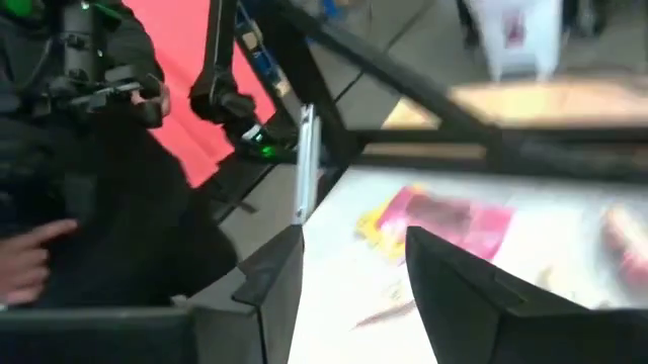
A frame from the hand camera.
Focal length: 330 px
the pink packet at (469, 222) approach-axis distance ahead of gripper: 17 cm
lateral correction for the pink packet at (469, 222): right
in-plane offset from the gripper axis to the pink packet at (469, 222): 12 cm right, 8 cm down
